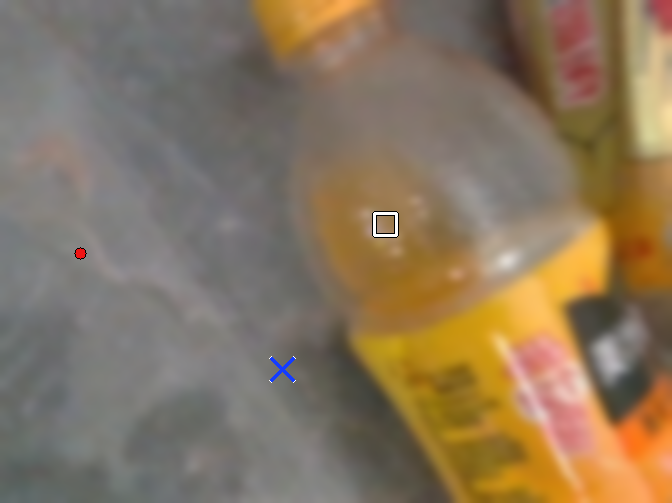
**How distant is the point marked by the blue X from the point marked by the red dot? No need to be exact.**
6 centimetres.

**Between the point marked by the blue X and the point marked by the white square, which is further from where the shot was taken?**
The point marked by the blue X.

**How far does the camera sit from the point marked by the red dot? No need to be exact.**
19 centimetres.

